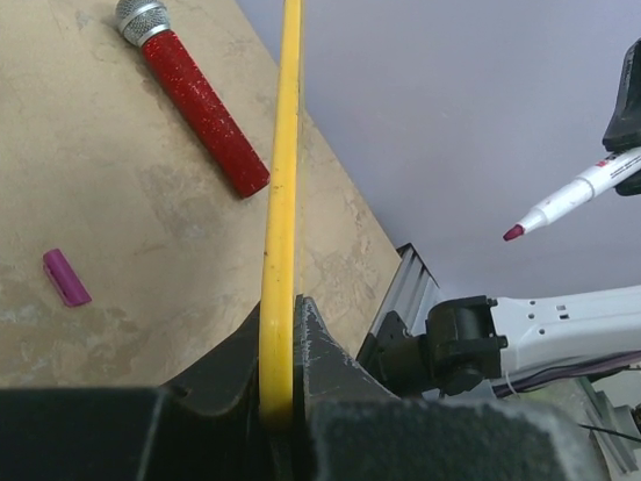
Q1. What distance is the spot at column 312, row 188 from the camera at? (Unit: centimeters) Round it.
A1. Estimated at 63 cm.

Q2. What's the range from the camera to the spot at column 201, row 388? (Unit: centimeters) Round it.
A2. 7 cm.

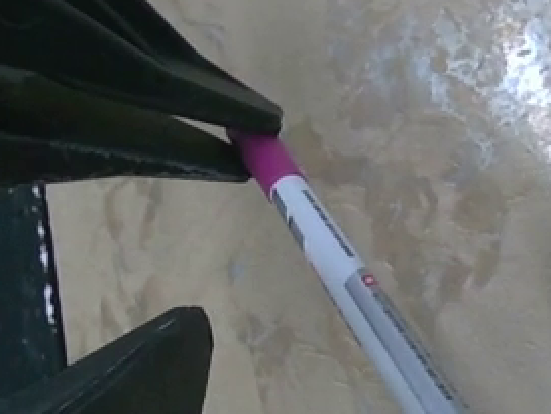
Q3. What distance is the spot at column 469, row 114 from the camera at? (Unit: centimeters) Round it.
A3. Estimated at 25 cm.

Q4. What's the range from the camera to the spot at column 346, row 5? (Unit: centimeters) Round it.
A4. 29 cm.

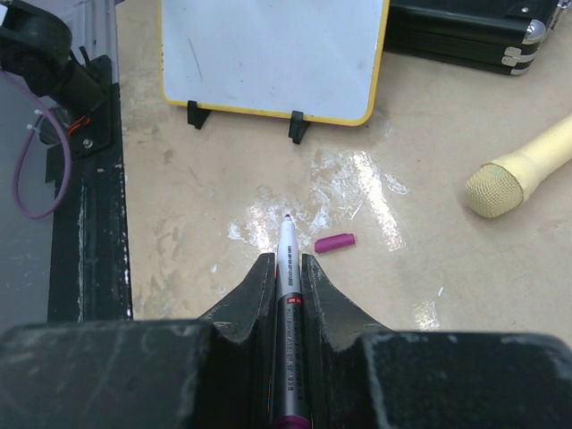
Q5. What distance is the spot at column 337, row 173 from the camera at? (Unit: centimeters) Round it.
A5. Estimated at 40 cm.

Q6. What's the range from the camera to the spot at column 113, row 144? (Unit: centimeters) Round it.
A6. 51 cm.

